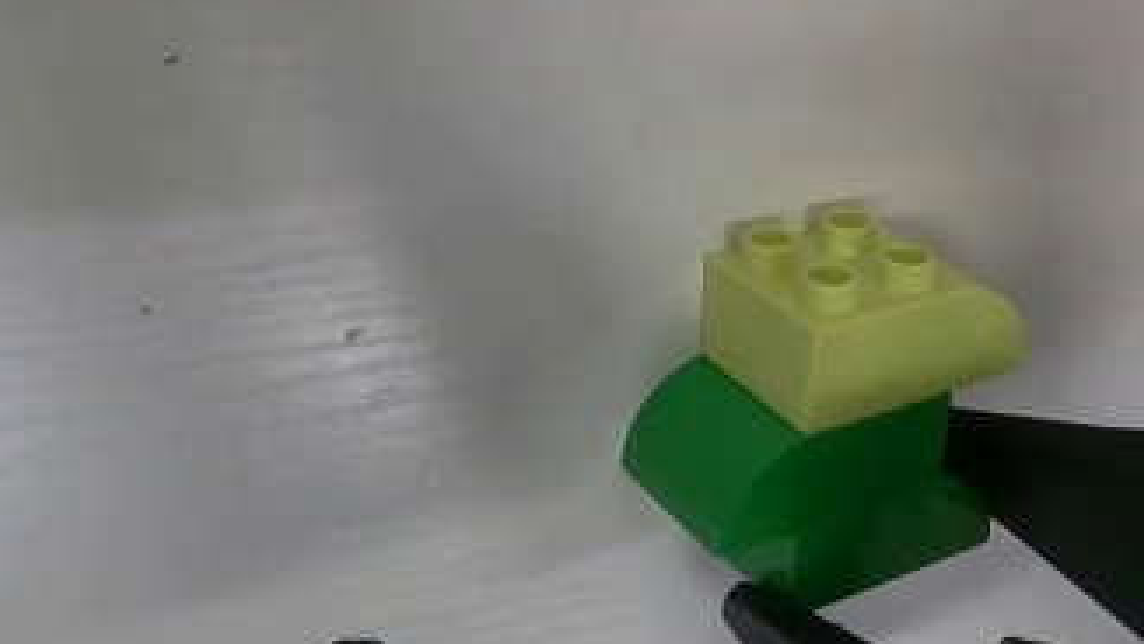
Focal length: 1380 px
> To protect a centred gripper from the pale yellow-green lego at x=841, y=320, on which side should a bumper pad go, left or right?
right
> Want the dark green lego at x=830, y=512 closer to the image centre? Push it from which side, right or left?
right
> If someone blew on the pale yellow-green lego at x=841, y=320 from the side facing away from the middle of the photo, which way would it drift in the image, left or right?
left
